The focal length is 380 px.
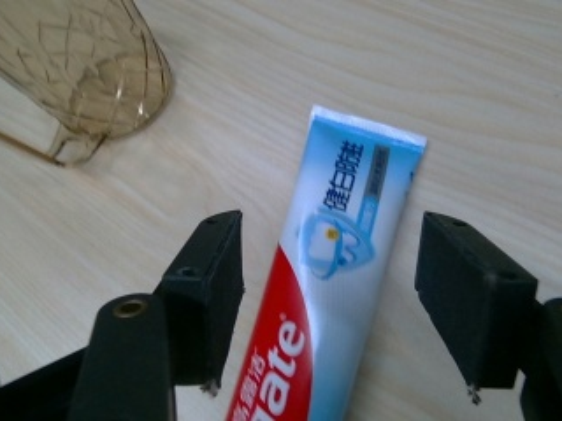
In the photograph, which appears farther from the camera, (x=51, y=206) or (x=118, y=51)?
(x=51, y=206)

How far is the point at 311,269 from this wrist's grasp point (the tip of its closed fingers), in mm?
41

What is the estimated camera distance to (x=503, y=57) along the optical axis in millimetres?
202

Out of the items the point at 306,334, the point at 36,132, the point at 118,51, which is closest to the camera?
the point at 306,334

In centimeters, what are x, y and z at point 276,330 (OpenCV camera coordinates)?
(-0.1, 4.4, 14.0)

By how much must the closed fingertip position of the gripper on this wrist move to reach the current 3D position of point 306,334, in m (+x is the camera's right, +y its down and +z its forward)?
(-0.003, 0.039, 0.027)

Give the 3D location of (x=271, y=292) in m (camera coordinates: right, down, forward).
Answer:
(-0.004, 0.032, 0.150)

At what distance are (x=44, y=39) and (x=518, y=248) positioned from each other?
222 mm

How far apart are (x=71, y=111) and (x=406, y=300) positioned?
190 millimetres

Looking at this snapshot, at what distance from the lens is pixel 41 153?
233 mm

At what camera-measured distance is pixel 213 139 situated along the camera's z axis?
0.706 feet

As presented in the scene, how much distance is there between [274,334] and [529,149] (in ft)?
0.487

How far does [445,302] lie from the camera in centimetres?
8.7

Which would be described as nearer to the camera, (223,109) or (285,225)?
(285,225)

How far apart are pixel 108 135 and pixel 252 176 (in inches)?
3.55

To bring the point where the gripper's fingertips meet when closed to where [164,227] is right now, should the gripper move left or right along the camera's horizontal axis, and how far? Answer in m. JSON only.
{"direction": "left", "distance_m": 0.073}

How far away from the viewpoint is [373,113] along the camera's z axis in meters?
0.203

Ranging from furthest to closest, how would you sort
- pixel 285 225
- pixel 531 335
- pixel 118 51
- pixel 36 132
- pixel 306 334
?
pixel 36 132, pixel 118 51, pixel 285 225, pixel 306 334, pixel 531 335

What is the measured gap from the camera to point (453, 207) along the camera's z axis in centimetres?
17.6

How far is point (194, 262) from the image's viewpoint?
78mm

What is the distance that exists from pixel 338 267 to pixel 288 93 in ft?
0.371

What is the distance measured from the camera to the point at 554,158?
0.576 ft

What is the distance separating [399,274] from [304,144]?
0.272 feet

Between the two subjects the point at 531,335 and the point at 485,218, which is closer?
the point at 531,335

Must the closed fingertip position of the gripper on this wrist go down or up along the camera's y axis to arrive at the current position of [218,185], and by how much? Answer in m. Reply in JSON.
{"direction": "up", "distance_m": 0.020}

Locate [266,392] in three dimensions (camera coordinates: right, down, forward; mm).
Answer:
(-5, 62, 130)

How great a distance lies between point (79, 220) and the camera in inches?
8.29
